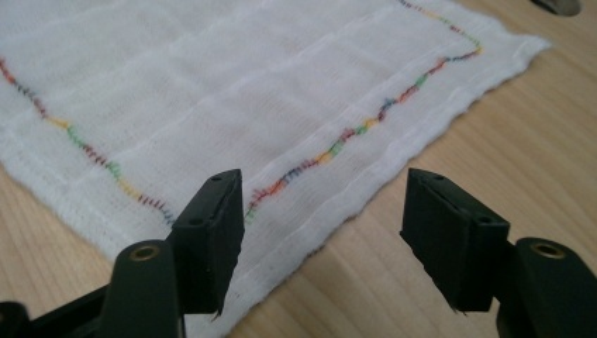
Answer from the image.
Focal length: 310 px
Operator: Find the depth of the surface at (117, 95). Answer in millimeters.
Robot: 158 millimeters.
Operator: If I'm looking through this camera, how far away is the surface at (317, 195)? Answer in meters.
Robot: 0.147 meters.
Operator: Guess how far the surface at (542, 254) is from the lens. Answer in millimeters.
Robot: 62 millimeters.
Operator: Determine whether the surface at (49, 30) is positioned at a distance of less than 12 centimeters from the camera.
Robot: No.
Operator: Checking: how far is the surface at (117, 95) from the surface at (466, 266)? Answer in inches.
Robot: 6.7 inches.
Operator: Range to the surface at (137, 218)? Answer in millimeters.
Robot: 132 millimeters.
